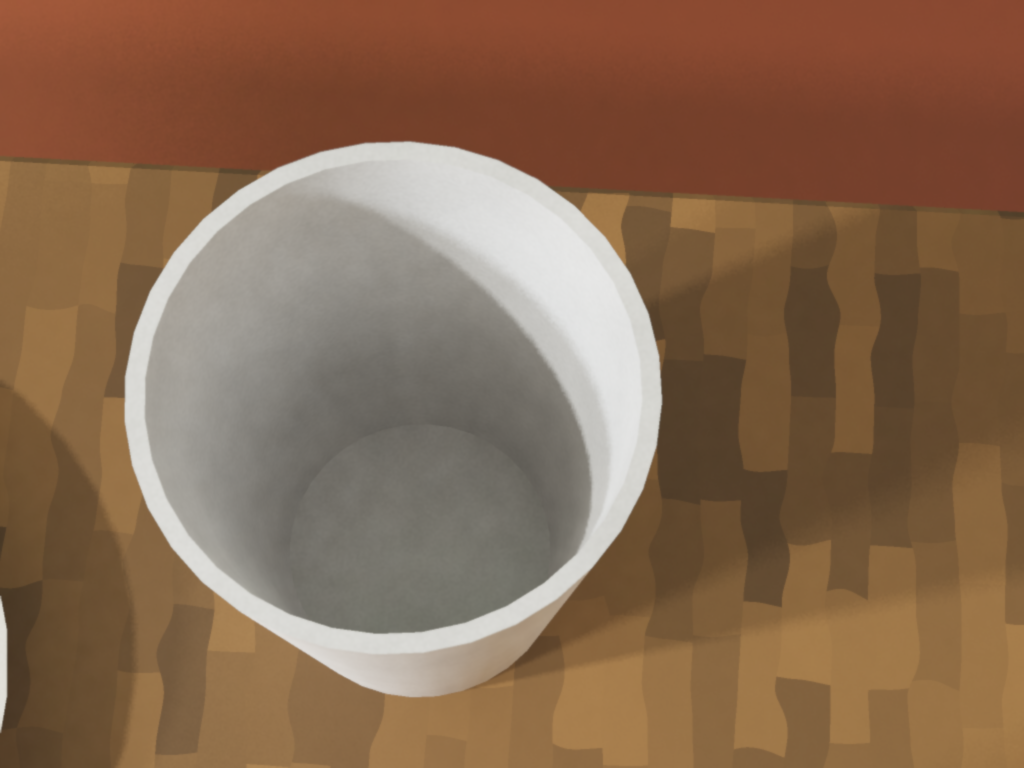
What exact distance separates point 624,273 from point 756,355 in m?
0.116

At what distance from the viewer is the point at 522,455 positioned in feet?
1.451

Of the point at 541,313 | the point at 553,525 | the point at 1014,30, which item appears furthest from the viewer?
the point at 1014,30

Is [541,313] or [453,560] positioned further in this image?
[453,560]

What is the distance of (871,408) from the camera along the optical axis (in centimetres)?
45.7

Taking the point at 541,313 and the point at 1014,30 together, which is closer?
the point at 541,313

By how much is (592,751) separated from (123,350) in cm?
12.6

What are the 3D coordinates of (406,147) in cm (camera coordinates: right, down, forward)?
(-1.7, -3.8, 35.6)

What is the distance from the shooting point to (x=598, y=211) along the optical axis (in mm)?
470

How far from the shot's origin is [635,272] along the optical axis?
466 millimetres

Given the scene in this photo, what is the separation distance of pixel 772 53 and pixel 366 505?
0.802m

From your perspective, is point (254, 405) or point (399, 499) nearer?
point (254, 405)

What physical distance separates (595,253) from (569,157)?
0.841 m

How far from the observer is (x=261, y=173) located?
47.4 centimetres

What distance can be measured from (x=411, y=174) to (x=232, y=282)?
0.035 m

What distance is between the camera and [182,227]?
1.539 ft

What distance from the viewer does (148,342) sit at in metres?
0.346

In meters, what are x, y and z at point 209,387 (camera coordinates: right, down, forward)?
(-0.051, 0.001, 0.377)

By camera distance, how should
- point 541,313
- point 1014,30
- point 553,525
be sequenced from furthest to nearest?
point 1014,30
point 553,525
point 541,313

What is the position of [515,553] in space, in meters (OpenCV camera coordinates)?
(0.001, 0.034, 0.444)

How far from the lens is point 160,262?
0.467 metres

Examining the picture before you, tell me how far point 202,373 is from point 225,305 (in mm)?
12

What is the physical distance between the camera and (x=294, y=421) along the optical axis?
1.386 feet
